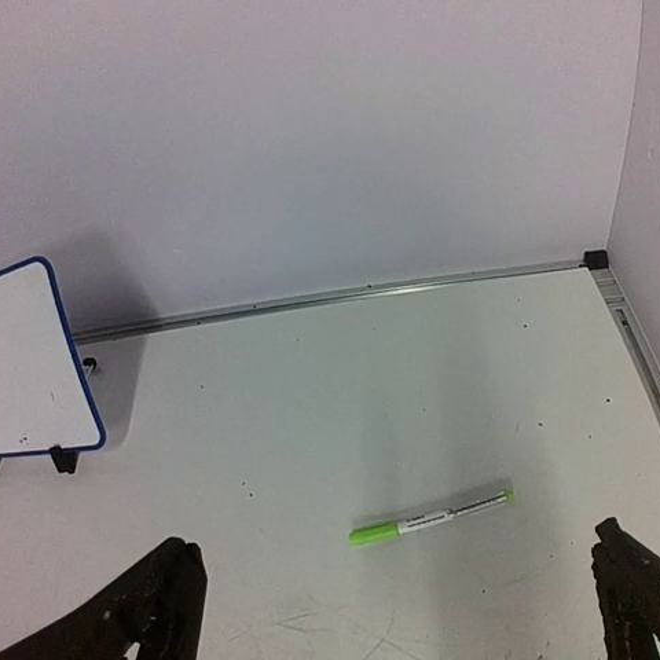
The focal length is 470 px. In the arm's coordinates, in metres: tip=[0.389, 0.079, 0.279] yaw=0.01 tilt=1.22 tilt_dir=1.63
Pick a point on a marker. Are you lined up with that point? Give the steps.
Marker: pixel (387, 530)
Spot straight below the gripper: (450, 653)
Offset right in the picture ≈ -0.047 m
Offset up in the picture ≈ 0.104 m
Picture right, in the arm's axes = (cos(yaw), sin(yaw)) = (cos(0.01), sin(0.01)) = (1.000, 0.010)
Picture up, in the arm's axes = (-sin(yaw), cos(yaw)) = (-0.010, 1.000)
Move = offset right × picture right + offset up × picture up = -0.047 × (1.000, 0.010) + 0.104 × (-0.010, 1.000) = (-0.048, 0.104) m
Goal = tip + move = (0.389, 0.079) + (-0.048, 0.104) = (0.341, 0.183) m
Length of the move = √((-0.048)² + 0.104²) = 0.115 m
Lined up (within 0.02 m)? 0.115 ≥ 0.02, so no
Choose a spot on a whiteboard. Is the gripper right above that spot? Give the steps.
Whiteboard: pixel (271, 433)
Spot straight below the gripper: (450, 653)
Offset right in the picture ≈ -0.164 m
Offset up in the picture ≈ 0.208 m
Picture right, in the arm's axes = (cos(yaw), sin(yaw)) = (cos(0.01), sin(0.01)) = (1.000, 0.010)
Picture up, in the arm's axes = (-sin(yaw), cos(yaw)) = (-0.010, 1.000)
Move = offset right × picture right + offset up × picture up = -0.164 × (1.000, 0.010) + 0.208 × (-0.010, 1.000) = (-0.166, 0.206) m
Goal = tip + move = (0.389, 0.079) + (-0.166, 0.206) = (0.223, 0.285) m
Length of the move = √((-0.166)² + 0.206²) = 0.265 m
Lined up (within 0.02 m)? 0.265 ≥ 0.02, so no
